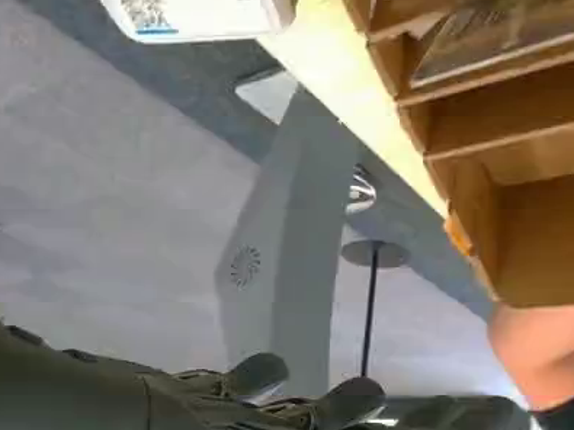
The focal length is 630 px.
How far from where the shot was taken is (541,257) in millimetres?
270

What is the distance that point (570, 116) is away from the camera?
209 mm

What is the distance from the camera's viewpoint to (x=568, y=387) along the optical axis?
0.651 m

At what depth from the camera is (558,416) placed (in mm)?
671

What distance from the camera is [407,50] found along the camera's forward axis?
9.30 inches

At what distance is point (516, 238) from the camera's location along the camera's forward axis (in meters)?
0.281

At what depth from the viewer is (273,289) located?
1326 mm
